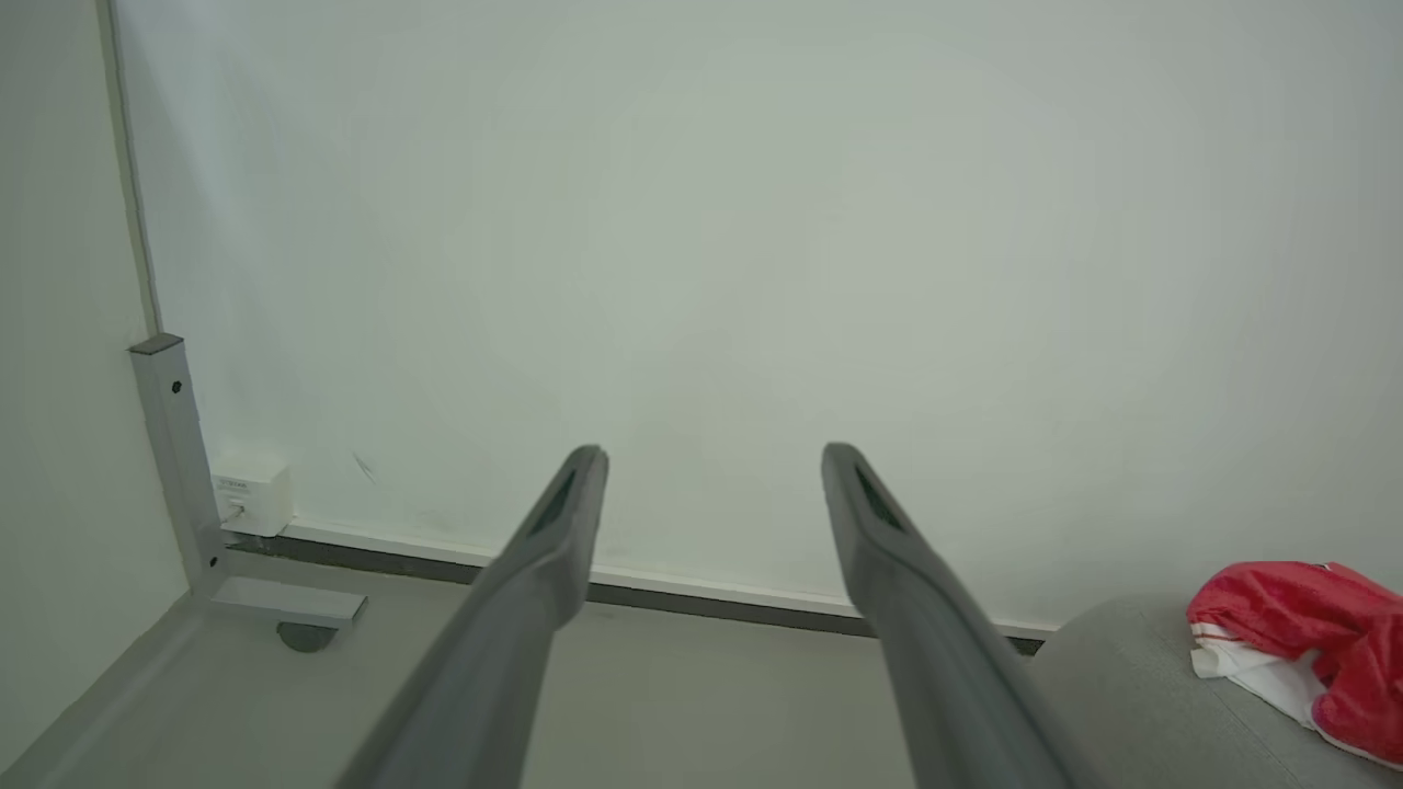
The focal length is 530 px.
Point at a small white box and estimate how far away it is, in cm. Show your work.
Pixel: (250, 475)
Edge pixels: (249, 455), (256, 534)
Size in pixels = √((256 − 249)² + (534 − 455)²) = 79 px
Real size ≈ 10.6 cm
Depth = focal length × real size / size in pixels = 530 × 10.6 / 79 = 71.1 cm
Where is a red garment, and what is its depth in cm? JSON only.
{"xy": [1258, 590], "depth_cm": 46.7}
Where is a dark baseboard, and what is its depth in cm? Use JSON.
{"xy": [270, 546], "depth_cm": 71.5}
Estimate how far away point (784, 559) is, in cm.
80.1
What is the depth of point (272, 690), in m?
0.59
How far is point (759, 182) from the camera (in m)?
0.57
